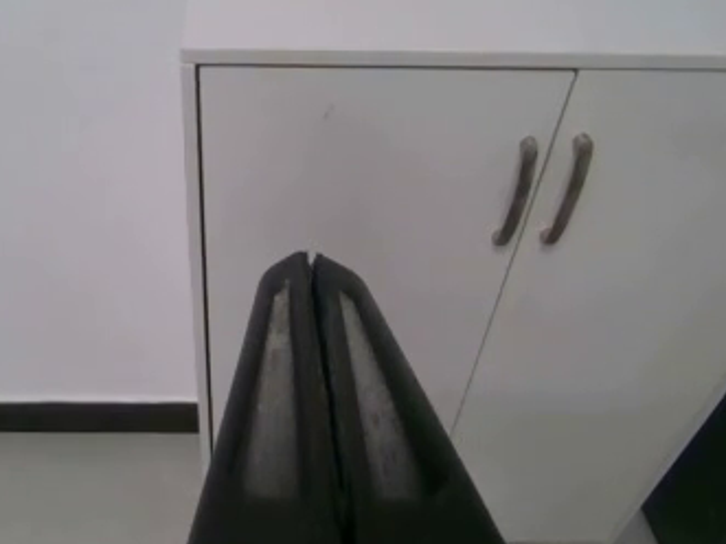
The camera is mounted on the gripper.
Is the spot at [422, 53] or the spot at [628, 229] the nearer one? the spot at [422, 53]
Is the spot at [683, 238] or the spot at [400, 42] the nearer one? the spot at [400, 42]
Give an estimate of the distance between the spot at [172, 288] and the spot at [683, 238]. 58.5 centimetres
What distance separates the spot at [169, 202] from the camera? 80.9 centimetres
Say how far the spot at [503, 501] is from the spot at [422, 53]. 56.9 centimetres
What's the camera's distance to the spot at [503, 501]? 84.7 centimetres
